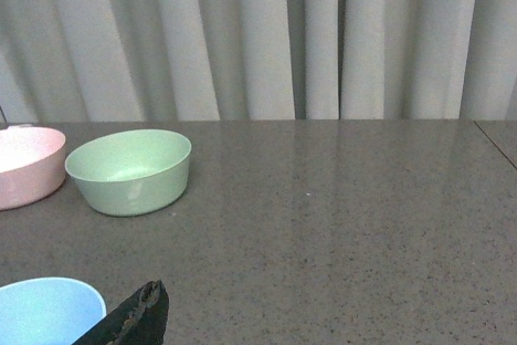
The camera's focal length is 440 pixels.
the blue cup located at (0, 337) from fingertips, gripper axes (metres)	left: 0.158, down: 0.105, forward: 0.077
